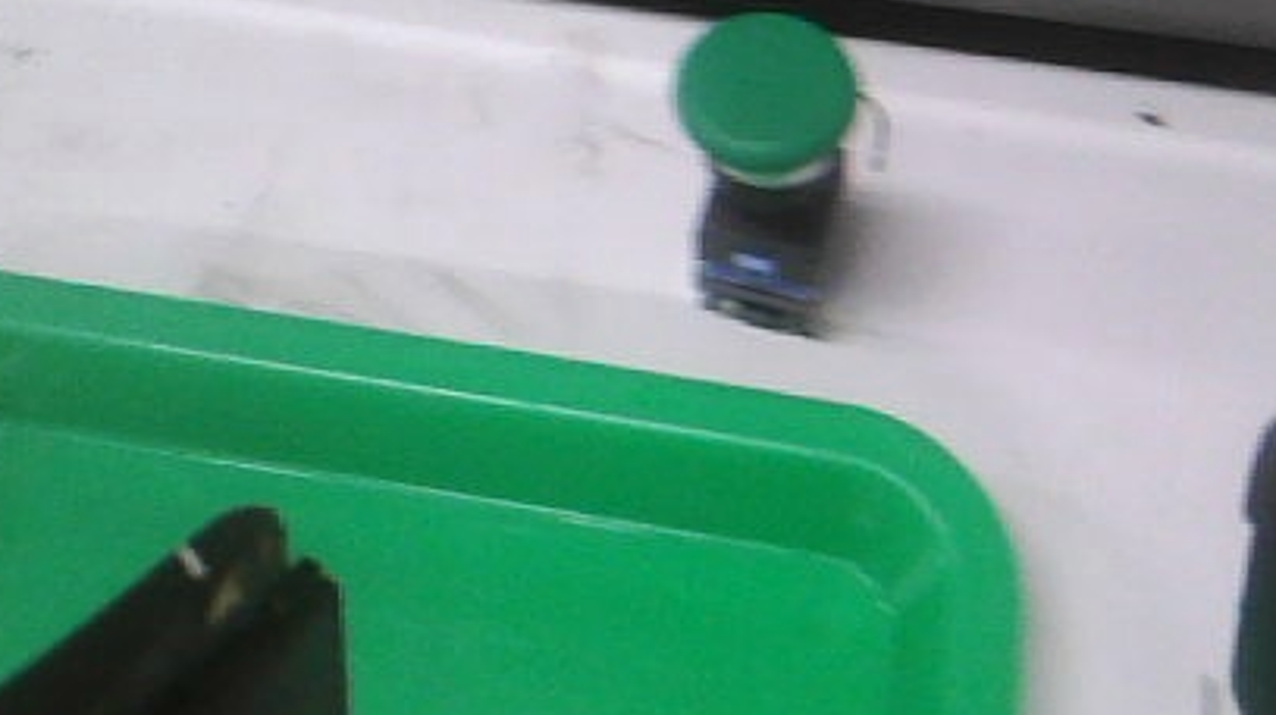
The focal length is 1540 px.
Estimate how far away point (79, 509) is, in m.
0.334
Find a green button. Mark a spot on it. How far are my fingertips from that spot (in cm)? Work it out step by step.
Where the fingertips would meet: at (785, 610), depth ≈ 11.7 cm
Green button: at (766, 83), depth ≈ 30.6 cm
Ahead = object depth - fingertip depth = 30.6 - 11.7 = 18.9 cm
Right of the fingertips ≈ 0.1 cm
Down from the fingertips ≈ -5.2 cm
Distance = √(ahead² + right² + down²) = √(18.9² + 0.1² + (-5.2)²) = 19.6 cm
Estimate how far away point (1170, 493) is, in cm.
33.8
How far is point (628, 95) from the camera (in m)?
0.396
